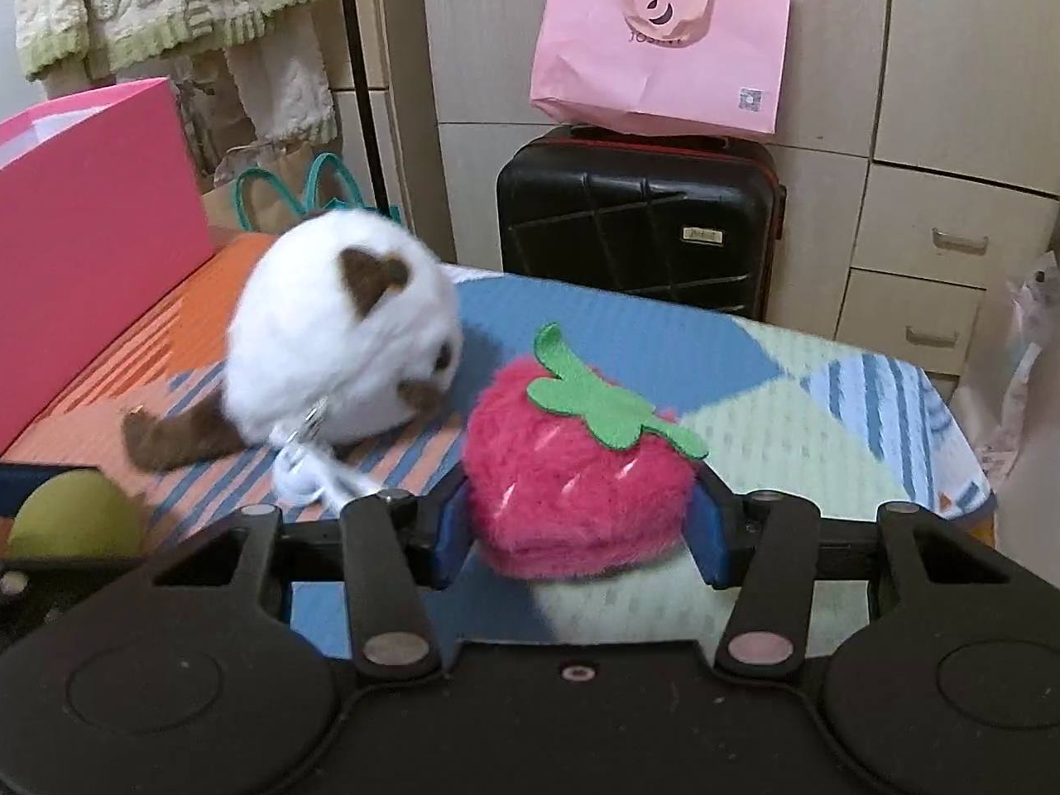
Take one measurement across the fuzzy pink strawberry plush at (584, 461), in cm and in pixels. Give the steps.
Physical size ≈ 4.8 cm
Endpoints: (499, 572), (636, 396)
Size in the image = √((636 − 499)² + (572 − 396)²) = 223 px
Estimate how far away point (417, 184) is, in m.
1.207
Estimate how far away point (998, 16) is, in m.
0.625
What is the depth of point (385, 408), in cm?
17.7
